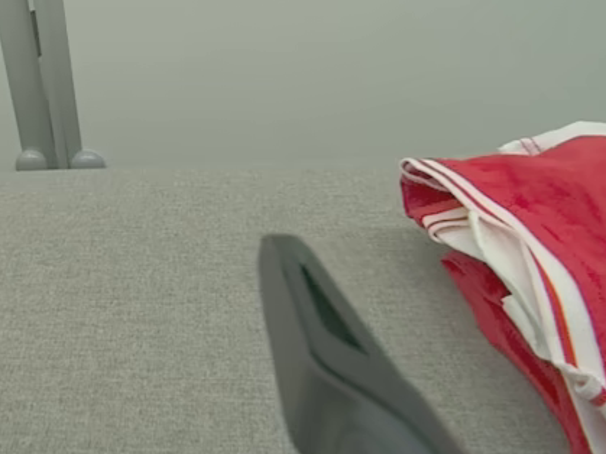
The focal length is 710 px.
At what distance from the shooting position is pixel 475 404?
32.0 cm

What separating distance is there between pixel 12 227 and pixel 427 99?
1.690ft

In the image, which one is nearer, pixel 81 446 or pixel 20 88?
pixel 81 446

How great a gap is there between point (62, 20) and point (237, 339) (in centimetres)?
51.0

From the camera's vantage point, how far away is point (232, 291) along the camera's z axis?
370 millimetres

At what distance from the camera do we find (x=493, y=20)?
77.6 centimetres

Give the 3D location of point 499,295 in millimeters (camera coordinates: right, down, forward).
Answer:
(81, 29, 347)

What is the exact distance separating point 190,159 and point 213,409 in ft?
1.763

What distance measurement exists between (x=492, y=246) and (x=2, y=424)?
0.218 metres

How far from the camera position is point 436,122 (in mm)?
827

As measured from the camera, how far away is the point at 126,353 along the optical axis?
0.326 metres

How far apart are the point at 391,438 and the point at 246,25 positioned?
27.74 inches

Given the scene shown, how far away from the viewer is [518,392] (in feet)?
1.075

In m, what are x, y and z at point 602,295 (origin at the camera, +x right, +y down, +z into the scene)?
(0.103, 0.024, 0.299)

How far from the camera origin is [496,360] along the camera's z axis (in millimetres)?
343

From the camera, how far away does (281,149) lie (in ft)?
2.704

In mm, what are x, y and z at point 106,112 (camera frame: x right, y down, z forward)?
(-214, -128, 775)

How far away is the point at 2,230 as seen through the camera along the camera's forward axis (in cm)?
41.1

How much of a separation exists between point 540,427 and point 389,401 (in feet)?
0.813
